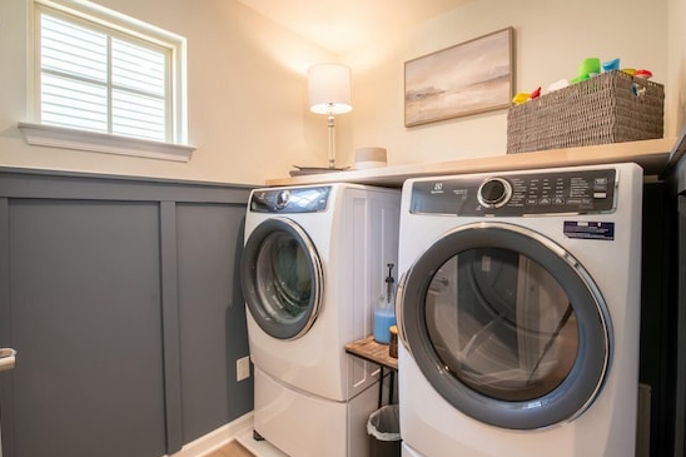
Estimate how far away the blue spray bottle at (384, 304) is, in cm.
133.9
